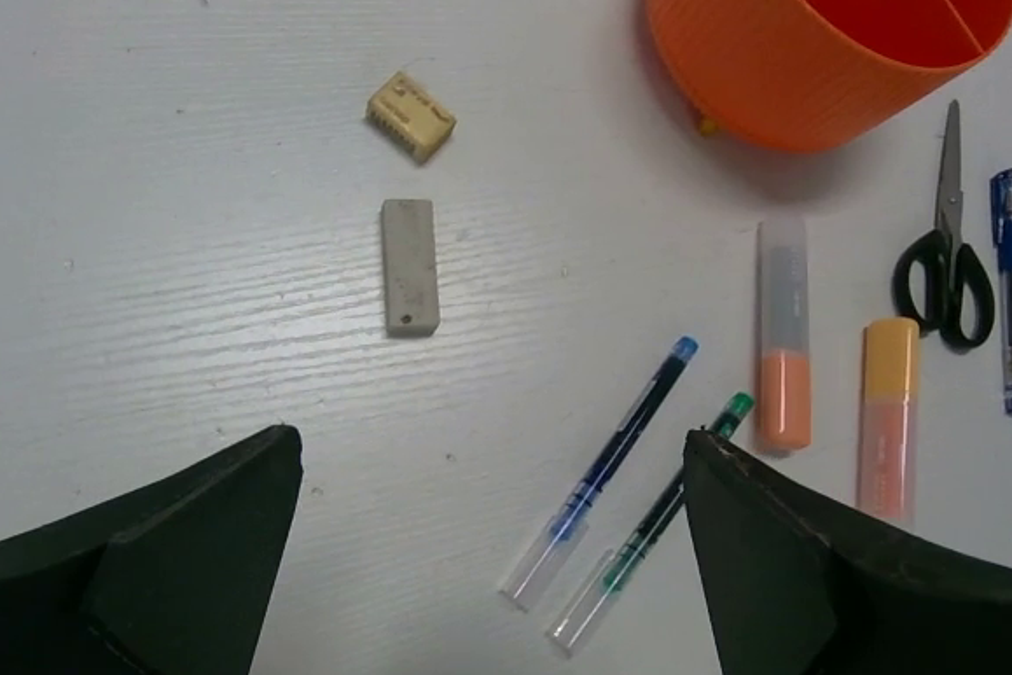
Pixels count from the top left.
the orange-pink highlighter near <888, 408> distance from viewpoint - 0.335m
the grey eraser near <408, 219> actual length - 0.056m
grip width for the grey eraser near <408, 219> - 0.021m
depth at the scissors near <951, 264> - 0.377m
